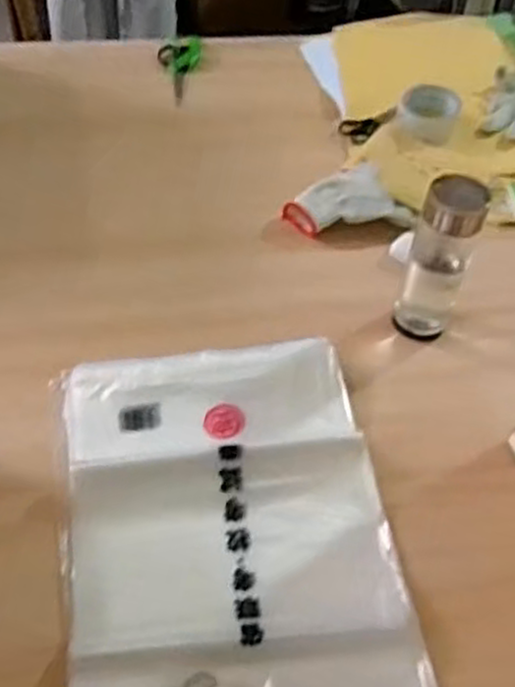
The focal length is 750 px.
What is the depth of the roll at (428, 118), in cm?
109.4
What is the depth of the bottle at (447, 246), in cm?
81.1
